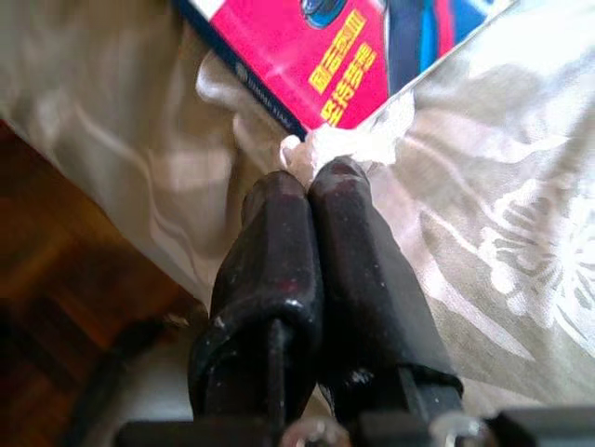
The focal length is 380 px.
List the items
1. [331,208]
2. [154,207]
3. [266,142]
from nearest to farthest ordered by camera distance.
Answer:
[331,208]
[266,142]
[154,207]

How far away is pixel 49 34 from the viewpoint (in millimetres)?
116

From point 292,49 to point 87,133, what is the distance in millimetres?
77

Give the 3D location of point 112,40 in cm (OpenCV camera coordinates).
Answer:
(-5.4, -5.3, 11.0)

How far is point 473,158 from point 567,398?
0.080 m

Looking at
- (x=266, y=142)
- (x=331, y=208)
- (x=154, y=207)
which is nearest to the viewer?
(x=331, y=208)

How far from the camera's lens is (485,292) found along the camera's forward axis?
11.3cm

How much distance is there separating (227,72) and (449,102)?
0.065 meters

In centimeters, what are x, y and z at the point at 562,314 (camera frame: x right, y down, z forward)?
(8.3, 3.0, 11.3)

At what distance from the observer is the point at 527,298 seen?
0.370ft

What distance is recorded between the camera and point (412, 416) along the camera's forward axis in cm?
5.1

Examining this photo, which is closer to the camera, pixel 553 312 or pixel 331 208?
pixel 331 208

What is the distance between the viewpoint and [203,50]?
101mm

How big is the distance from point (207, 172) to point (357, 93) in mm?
49

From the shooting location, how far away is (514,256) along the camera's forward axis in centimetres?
11.2

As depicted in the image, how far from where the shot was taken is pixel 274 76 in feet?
0.309

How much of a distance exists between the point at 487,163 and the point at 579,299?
0.168ft

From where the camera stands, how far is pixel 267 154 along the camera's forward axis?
104 millimetres

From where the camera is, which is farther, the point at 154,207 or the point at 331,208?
the point at 154,207

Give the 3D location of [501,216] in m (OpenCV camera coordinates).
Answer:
(0.063, 0.000, 0.112)

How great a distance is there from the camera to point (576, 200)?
0.114 metres

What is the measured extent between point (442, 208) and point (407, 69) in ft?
0.135
